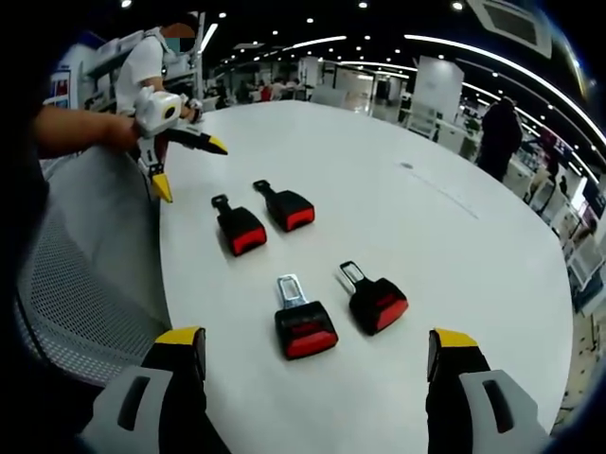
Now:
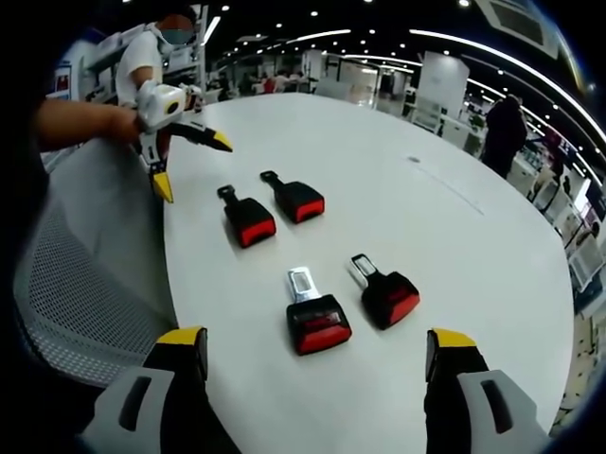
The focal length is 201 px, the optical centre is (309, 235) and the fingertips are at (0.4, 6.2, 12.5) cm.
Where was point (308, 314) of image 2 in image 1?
[295, 320]
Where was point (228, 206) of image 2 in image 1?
[221, 215]
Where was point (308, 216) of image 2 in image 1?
[298, 224]
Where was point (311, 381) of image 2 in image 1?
[300, 385]
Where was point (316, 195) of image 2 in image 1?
[306, 203]
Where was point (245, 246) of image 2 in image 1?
[237, 254]
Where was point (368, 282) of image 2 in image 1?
[356, 288]
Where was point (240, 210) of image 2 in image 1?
[232, 219]
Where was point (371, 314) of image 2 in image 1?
[359, 320]
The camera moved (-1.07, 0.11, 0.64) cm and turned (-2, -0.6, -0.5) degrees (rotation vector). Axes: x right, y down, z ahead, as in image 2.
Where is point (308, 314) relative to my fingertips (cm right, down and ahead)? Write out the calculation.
In image 1: (295, 320)
Lens distortion: too large to triangulate
Depth by eye ≈ 17.1 cm
Right of the camera ≈ 0.0 cm
Down from the camera ≈ 7.1 cm
Offset = (right, down, depth) - fingertips = (0.0, 7.1, 17.1) - (0.4, 6.2, 12.5) = (-0.4, 0.9, 4.6) cm
Between the fingers? no
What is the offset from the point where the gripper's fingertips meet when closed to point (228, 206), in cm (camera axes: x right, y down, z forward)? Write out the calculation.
In image 1: (221, 215)
Lens distortion: small
Corrected for the turn = (221, 215) rotated by (2, 0.6, 0.5) degrees = (223, 207)
Parallax in x = 223 - 228 = -5 px, too small to triangulate
Depth by eye ≈ 26.4 cm
Right of the camera ≈ -11.2 cm
Down from the camera ≈ -4.0 cm
Offset = (right, down, depth) - fingertips = (-11.2, -4.0, 26.4) - (0.4, 6.2, 12.5) = (-11.6, -10.2, 13.9) cm
Between the fingers? no
